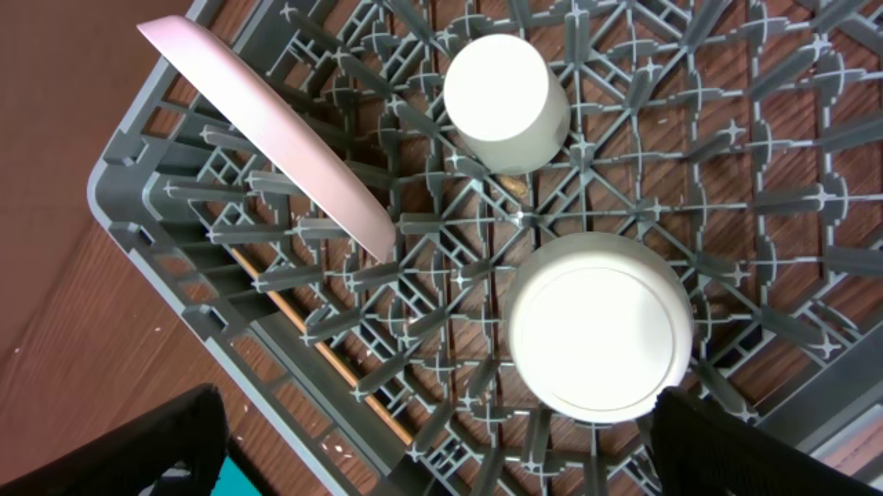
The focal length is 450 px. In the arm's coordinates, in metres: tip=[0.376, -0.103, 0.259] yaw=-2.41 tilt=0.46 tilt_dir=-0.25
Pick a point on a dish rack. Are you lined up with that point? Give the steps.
Dish rack: at (664, 177)
Spot straight below the gripper: (518, 292)
Gap right in the image ≈ 0.094 m
Gap up in the image ≈ 0.074 m
Image right, in the arm's axes = (cos(yaw), sin(yaw)) = (cos(-2.41), sin(-2.41)) = (-0.744, -0.668)
Image up, in the arm's axes = (-sin(yaw), cos(yaw)) = (0.668, -0.744)
Move = gap right * image right + gap up * image up = 0.094 * (-0.744, -0.668) + 0.074 * (0.668, -0.744) = (-0.021, -0.118) m
New position = tip + move = (0.376, -0.103) + (-0.021, -0.118) = (0.355, -0.221) m
Length of the move = sqrt((-0.021)^2 + (-0.118)^2) = 0.120 m
Lined up (within 0.02 m)? 0.120 >= 0.02, so no
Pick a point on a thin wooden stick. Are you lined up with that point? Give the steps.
Thin wooden stick: at (280, 303)
Spot straight below the gripper: (518, 292)
Gap right in the image ≈ -0.212 m
Gap up in the image ≈ -0.030 m
Image right, in the arm's axes = (cos(yaw), sin(yaw)) = (cos(-2.41), sin(-2.41)) = (-0.744, -0.668)
Image up, in the arm's axes = (-sin(yaw), cos(yaw)) = (0.668, -0.744)
Move = gap right * image right + gap up * image up = -0.212 * (-0.744, -0.668) + (-0.030) * (0.668, -0.744) = (0.138, 0.164) m
New position = tip + move = (0.376, -0.103) + (0.138, 0.164) = (0.514, 0.061) m
Length of the move = sqrt(0.138^2 + 0.164^2) = 0.214 m
Lined up (within 0.02 m)? 0.214 >= 0.02, so no
